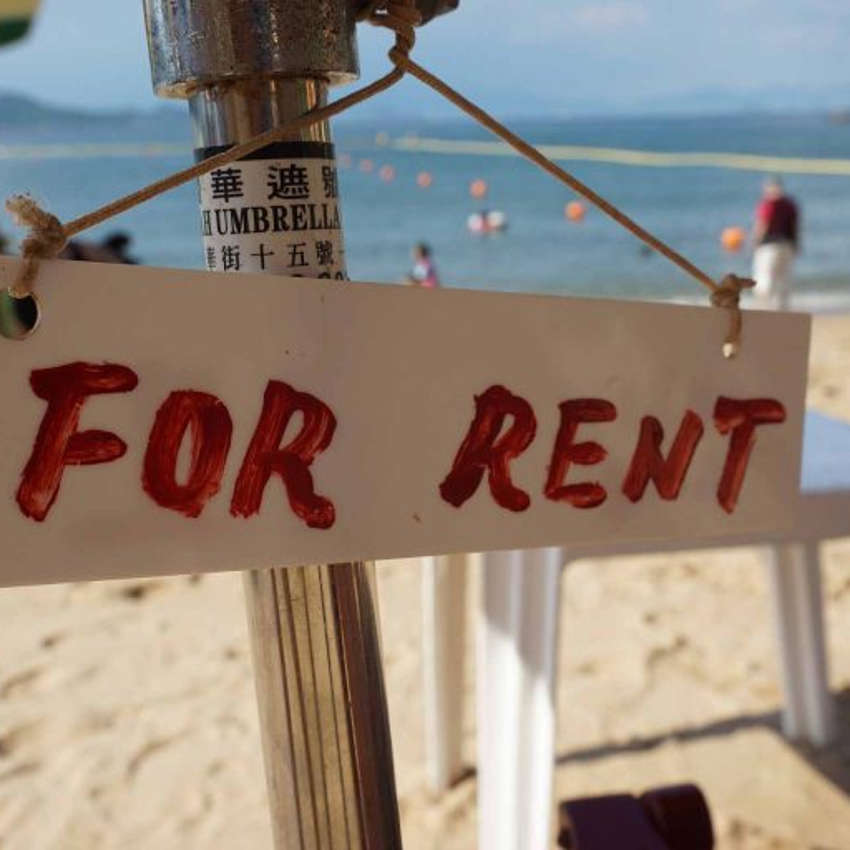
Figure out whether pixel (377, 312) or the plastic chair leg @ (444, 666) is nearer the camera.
pixel (377, 312)
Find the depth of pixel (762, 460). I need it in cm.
80.6 cm
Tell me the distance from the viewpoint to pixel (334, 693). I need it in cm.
70.3 cm
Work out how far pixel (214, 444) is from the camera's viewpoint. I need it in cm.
64.6 cm
